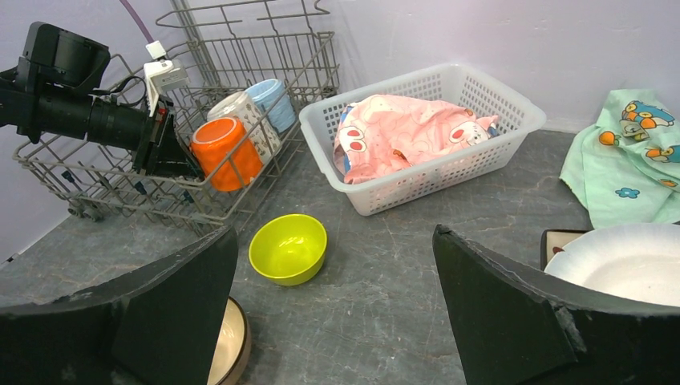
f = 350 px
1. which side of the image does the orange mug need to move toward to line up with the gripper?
right
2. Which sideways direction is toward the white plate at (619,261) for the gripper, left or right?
right
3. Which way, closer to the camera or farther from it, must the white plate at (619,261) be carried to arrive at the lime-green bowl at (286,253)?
farther
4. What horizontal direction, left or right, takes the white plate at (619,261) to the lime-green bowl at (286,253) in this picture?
left
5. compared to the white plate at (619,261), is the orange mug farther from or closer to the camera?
farther
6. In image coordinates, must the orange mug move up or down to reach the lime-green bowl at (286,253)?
down
